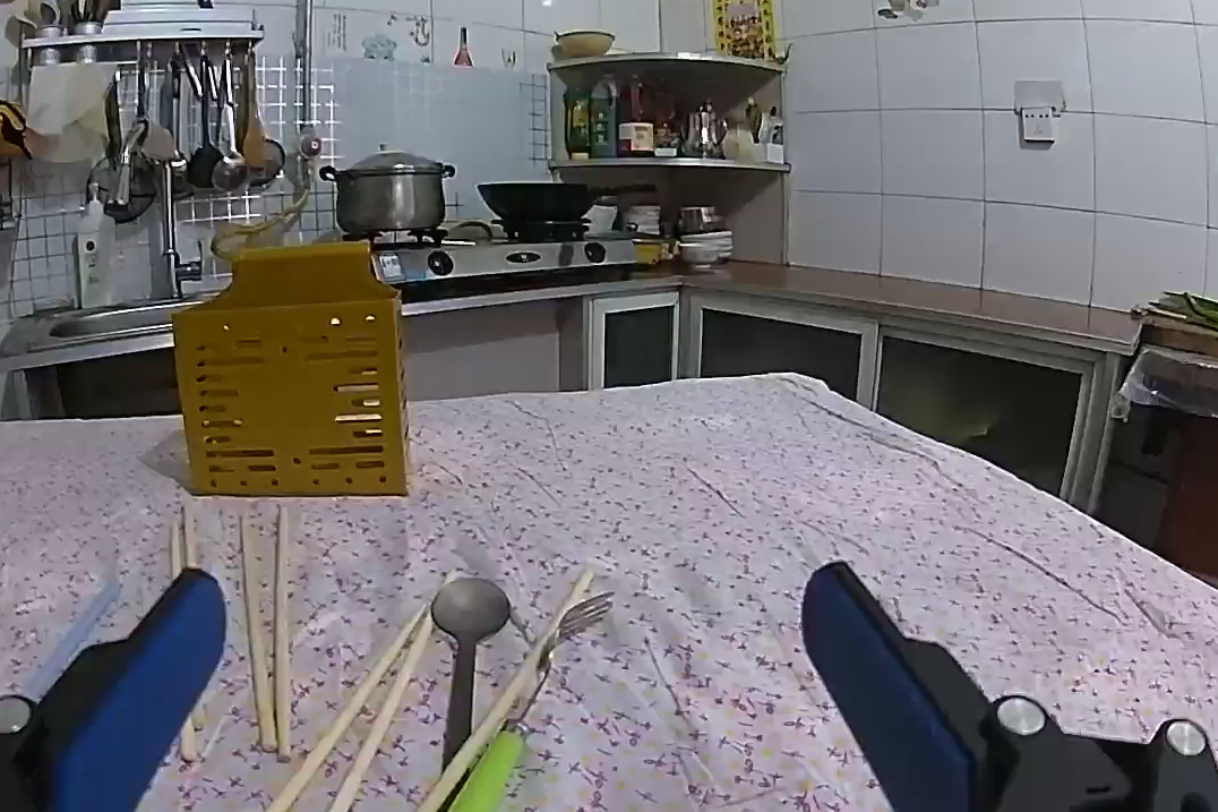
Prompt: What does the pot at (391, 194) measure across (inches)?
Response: About 9.2 inches.

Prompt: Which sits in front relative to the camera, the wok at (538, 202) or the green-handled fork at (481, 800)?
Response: Looks like the green-handled fork.

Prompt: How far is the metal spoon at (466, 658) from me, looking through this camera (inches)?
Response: I'd say 10.8 inches.

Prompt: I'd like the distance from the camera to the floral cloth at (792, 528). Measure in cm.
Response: Somewhere near 37.3 centimetres.

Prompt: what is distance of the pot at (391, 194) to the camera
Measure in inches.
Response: Maybe 56.1 inches.

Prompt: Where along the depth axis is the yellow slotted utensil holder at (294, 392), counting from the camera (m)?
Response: The camera is 0.433 metres from the yellow slotted utensil holder at (294, 392).

